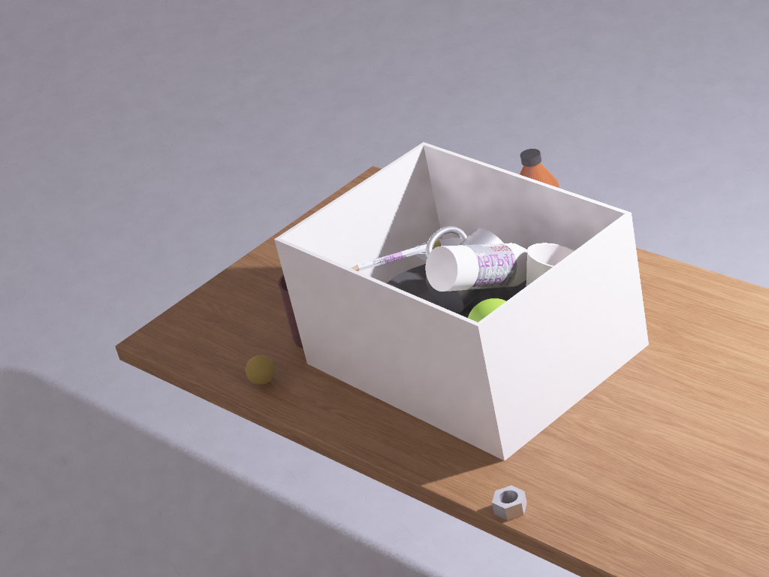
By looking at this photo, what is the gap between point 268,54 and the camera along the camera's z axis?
16.470 feet

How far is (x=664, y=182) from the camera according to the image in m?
4.05

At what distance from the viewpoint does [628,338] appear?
8.041 ft

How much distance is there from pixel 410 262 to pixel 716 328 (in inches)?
18.94

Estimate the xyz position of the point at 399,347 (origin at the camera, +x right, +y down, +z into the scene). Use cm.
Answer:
(2.0, 7.9, 238.8)

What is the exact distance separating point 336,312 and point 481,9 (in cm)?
268.8

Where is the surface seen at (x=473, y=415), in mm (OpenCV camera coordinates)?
(117, 168, 2337)

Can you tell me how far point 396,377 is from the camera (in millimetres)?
2435

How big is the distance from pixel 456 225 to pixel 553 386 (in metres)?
0.40

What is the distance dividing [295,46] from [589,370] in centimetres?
278.7

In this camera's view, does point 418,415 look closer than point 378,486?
Yes

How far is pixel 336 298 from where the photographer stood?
2.44 meters

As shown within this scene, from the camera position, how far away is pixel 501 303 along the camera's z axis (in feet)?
7.65

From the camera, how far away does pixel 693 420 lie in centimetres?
233.3

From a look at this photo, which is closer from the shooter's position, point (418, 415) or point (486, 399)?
point (486, 399)

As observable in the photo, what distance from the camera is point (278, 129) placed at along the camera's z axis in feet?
15.19

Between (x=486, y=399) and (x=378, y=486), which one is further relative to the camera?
(x=378, y=486)

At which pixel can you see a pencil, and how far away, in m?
(393,257), 2.566 m

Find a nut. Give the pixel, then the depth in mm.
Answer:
[506,498], 2262 mm
